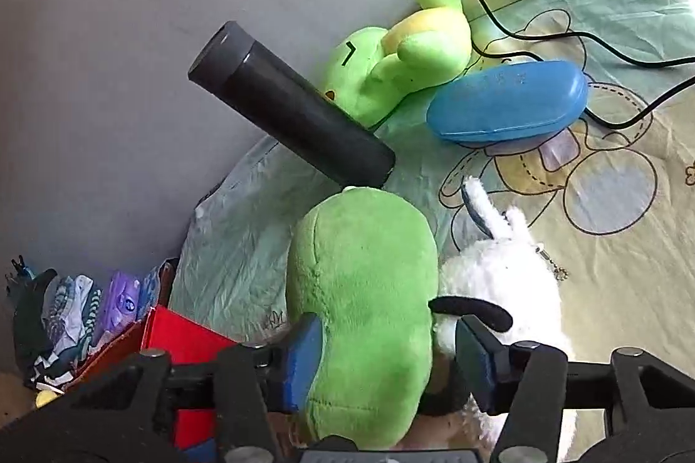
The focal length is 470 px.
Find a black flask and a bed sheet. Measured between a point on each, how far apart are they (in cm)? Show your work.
Black flask: at (296, 108), depth ≈ 39.0 cm
Bed sheet: at (670, 302), depth ≈ 21.7 cm
Offset in the image plane ≈ 26.9 cm
Depth offset = 39.0 - 21.7 = 17.3 cm
Straight-line distance = √(offset in the image plane² + depth offset²) = √(26.9² + 17.3²) = 32.0 cm
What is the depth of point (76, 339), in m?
0.793
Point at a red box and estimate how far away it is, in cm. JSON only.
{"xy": [182, 346], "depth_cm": 34.6}
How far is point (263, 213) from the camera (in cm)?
59.7
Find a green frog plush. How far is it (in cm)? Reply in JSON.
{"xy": [389, 57], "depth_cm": 43.2}
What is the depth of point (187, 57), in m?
0.623
